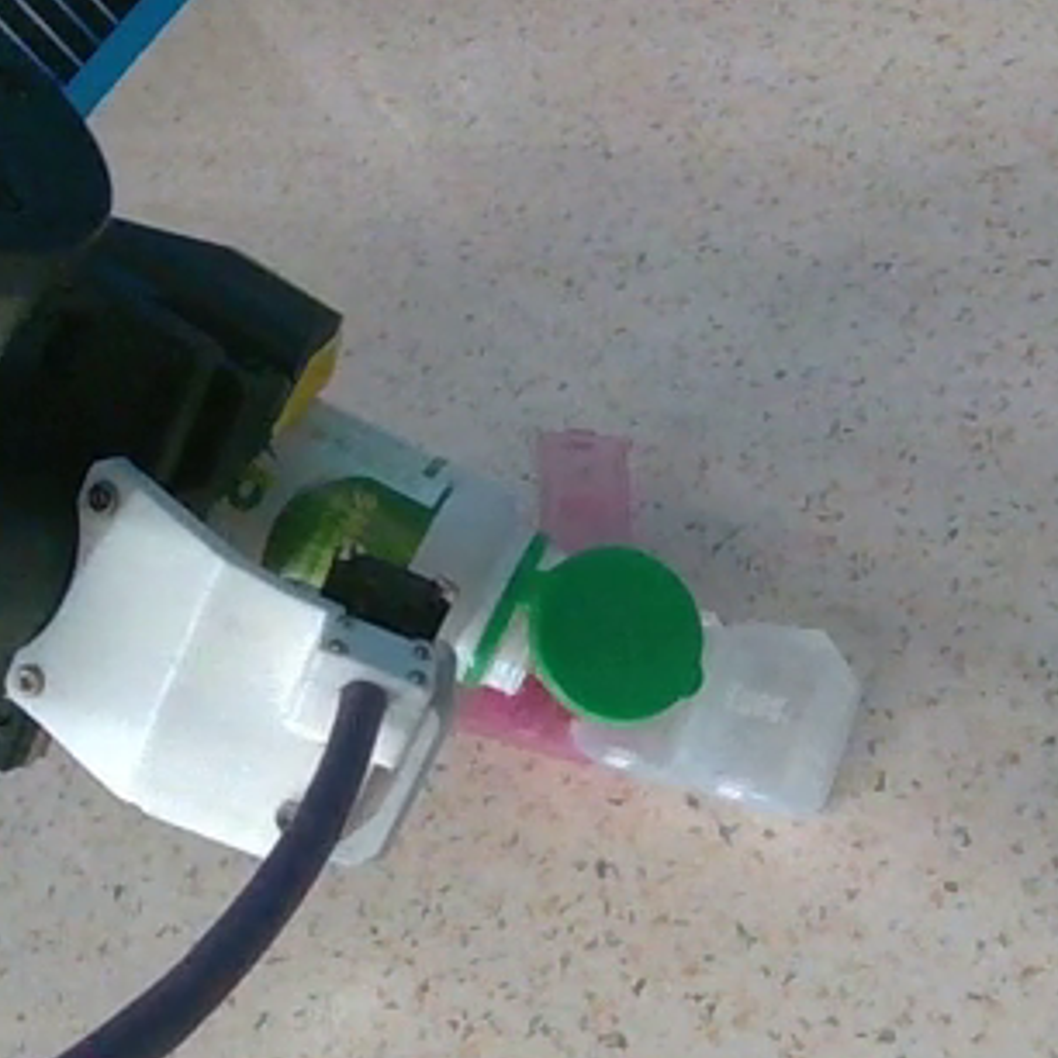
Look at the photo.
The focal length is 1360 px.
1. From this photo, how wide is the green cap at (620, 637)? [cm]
Somewhere near 3.6 centimetres.
